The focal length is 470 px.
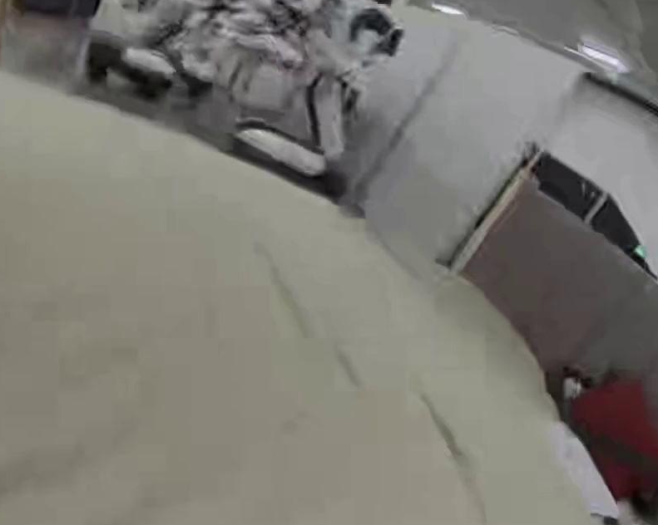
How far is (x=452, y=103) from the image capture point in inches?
127.74

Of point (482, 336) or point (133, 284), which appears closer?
point (133, 284)

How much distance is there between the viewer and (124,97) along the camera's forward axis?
3.184 m

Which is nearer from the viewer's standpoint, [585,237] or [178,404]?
[178,404]

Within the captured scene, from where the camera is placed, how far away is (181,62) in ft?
14.196

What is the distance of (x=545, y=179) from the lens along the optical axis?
435.4 centimetres

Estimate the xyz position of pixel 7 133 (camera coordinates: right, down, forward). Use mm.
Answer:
(-392, -193, 507)

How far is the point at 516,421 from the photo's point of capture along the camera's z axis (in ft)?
2.202

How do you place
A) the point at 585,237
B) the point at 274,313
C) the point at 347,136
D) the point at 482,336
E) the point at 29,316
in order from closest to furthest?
the point at 29,316, the point at 274,313, the point at 482,336, the point at 585,237, the point at 347,136

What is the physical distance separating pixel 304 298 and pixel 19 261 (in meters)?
0.322

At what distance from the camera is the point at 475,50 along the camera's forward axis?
3.200 meters

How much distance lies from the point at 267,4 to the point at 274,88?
2.577m

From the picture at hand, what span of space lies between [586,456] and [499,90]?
2.761 meters

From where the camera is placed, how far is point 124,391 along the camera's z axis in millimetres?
257

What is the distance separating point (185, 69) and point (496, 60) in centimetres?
280.0

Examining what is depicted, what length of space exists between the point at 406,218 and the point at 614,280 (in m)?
2.306

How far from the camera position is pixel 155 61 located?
3.276 m

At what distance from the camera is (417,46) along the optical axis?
3608 millimetres

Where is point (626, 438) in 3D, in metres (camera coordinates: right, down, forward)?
(0.562, 0.270, 0.733)

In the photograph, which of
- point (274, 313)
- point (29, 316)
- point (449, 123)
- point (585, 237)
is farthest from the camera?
point (449, 123)

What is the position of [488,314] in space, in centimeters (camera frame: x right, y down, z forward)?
(40.1, 11.2, 115.7)

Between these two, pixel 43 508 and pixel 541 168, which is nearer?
pixel 43 508

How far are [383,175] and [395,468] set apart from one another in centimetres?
328.4
